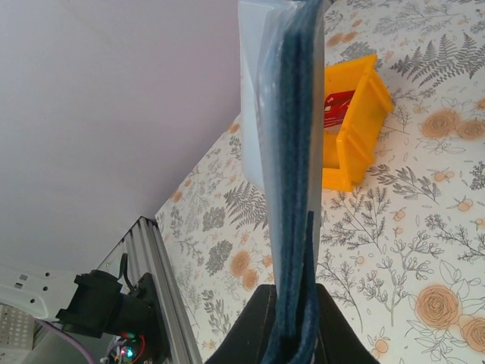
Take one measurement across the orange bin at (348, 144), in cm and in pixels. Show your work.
Physical span ≈ 17.2 cm
Edges: (357, 184), (359, 58)
Span in pixels = √((359 - 357)² + (184 - 58)²) = 126 px
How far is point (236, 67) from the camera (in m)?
0.764
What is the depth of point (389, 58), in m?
0.532
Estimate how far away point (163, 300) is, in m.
0.560
